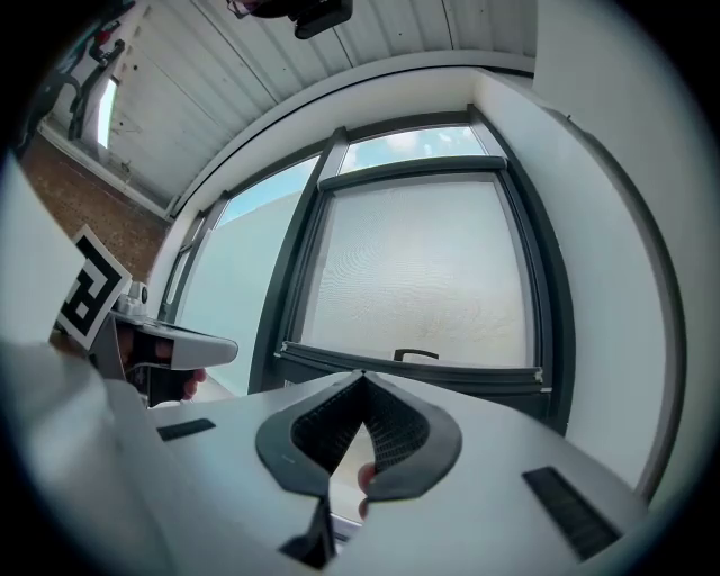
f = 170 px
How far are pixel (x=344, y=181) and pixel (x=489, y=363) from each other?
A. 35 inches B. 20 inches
A
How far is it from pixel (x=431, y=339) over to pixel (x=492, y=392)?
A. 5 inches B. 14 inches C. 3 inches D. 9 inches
D
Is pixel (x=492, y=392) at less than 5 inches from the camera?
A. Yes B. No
B
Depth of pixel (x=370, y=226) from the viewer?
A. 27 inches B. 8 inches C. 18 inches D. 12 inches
A
